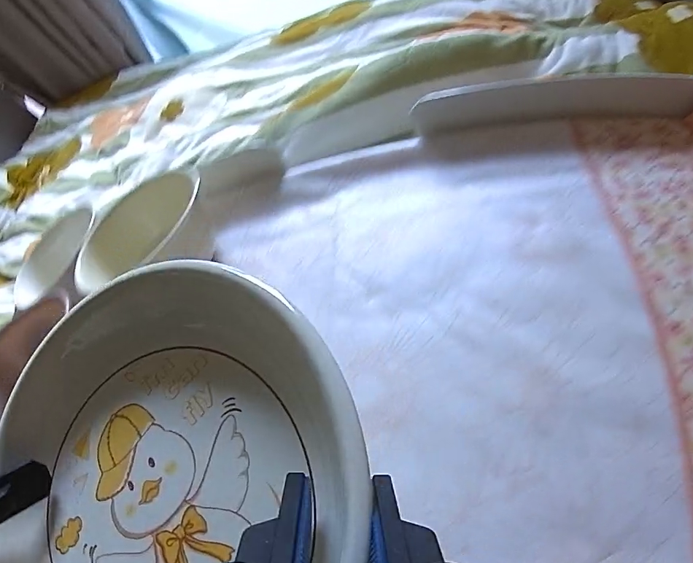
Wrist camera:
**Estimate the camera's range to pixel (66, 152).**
approx. 107.7 centimeters

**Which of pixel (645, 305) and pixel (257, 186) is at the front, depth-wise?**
pixel (645, 305)

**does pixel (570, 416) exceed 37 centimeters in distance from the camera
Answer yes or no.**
no

